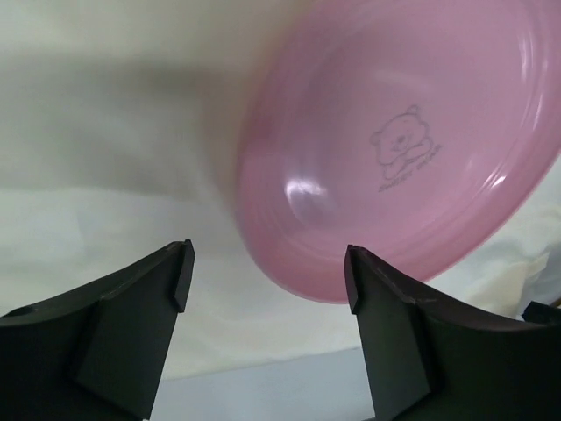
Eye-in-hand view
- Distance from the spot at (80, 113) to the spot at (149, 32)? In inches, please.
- 1.6 in
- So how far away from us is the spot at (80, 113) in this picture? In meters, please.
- 0.132 m
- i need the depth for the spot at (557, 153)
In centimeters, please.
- 24.1 cm
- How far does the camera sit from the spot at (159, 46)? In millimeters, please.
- 127 mm
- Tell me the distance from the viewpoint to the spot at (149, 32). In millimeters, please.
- 123 mm
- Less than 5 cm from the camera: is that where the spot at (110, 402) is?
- no
